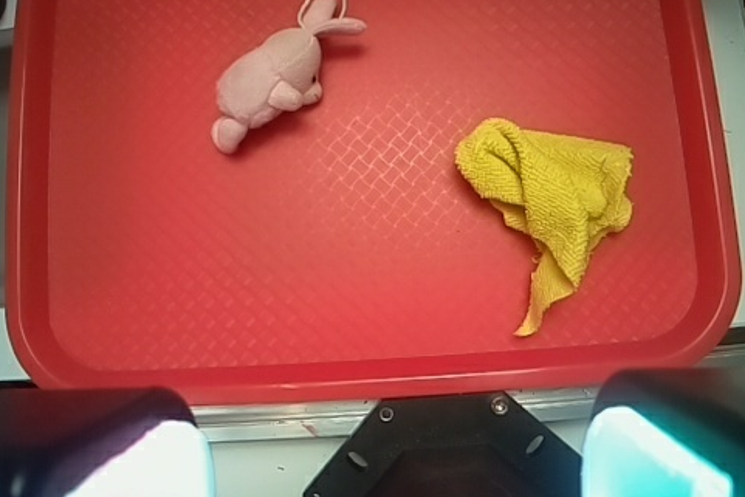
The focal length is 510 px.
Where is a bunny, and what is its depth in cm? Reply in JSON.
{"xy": [273, 81], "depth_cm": 29.5}
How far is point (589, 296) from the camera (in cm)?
30.4
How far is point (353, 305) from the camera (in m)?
0.308
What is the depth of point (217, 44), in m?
0.325
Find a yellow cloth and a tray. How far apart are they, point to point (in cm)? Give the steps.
Yellow cloth: at (552, 206), depth: about 28.4 cm
Tray: at (296, 274), depth: about 31.1 cm
Gap in the image plane: about 15.2 cm
Depth gap = 31.1 - 28.4 = 2.7 cm
Total distance = sqrt(gap in the image plane^2 + depth gap^2) = sqrt(15.2^2 + 2.7^2) = 15.4 cm
